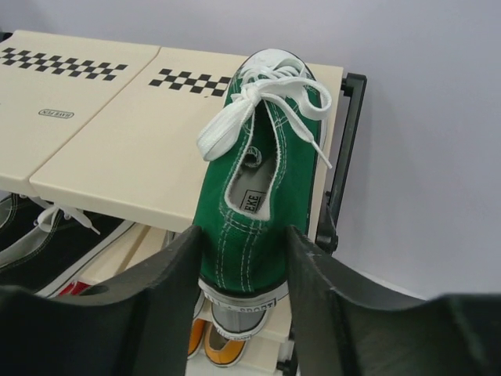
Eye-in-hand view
Which way should the gripper drift, right or left, to bump into the black shoe located at (58, 250)?
a. left
b. right

a

If the camera were pointing due south, would the green shoe located at (256, 192) be west or east of the black shoe located at (58, 250)?
a. west
b. east

a

Which of the black shoe located at (58, 250) or the green shoe located at (256, 192) would a ball rolled straight from the camera at constant speed take longer to hit, if aimed at each in turn?
a. the black shoe
b. the green shoe

a

Towing the green shoe located at (256, 192) and the black shoe located at (58, 250) away from the lens together, is the black shoe located at (58, 250) the trailing one?
a. yes
b. no

b

